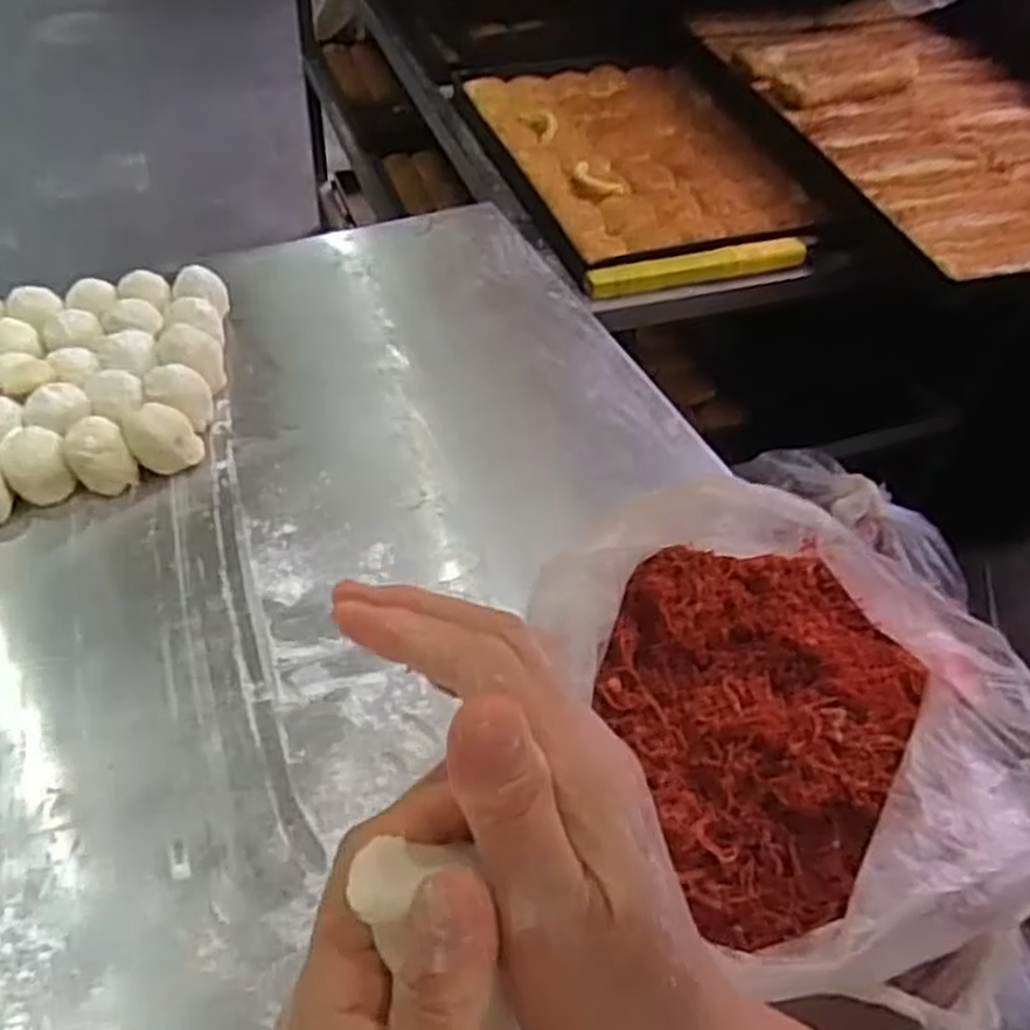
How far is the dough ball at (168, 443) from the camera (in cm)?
62.3
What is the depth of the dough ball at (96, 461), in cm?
60.5
